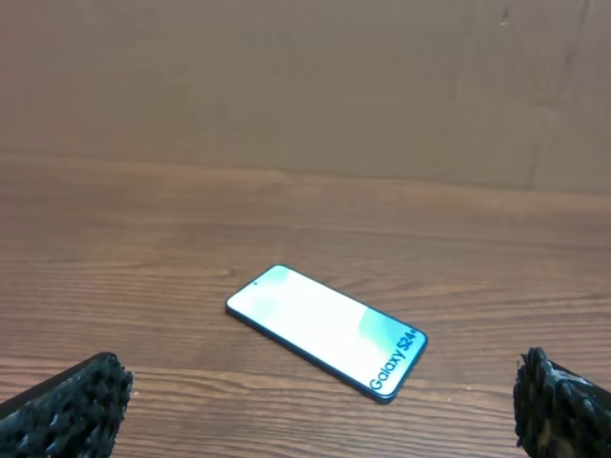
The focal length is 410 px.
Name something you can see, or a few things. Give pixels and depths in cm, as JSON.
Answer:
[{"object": "phone", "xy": [326, 332], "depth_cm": 32.4}]

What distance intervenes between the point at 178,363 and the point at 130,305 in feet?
0.270

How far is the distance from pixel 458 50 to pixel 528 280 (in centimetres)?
31.1

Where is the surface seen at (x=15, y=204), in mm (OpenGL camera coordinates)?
(-341, 29, -502)

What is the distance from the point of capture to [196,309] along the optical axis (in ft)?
1.165

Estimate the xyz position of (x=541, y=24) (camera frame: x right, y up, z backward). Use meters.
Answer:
(0.300, 0.260, -0.507)

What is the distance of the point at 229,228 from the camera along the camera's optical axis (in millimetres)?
471

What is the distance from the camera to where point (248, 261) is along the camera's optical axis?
418 millimetres

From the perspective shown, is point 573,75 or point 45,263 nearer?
point 45,263

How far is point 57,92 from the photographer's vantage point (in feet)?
1.917

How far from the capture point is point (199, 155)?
61.8 centimetres

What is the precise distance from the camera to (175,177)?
0.584 meters

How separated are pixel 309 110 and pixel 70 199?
325 mm

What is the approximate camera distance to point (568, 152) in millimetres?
583

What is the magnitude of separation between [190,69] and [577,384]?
57.8 centimetres

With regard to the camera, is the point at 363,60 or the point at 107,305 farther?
the point at 363,60

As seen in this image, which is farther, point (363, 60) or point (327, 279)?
point (363, 60)

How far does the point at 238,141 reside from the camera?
0.604m
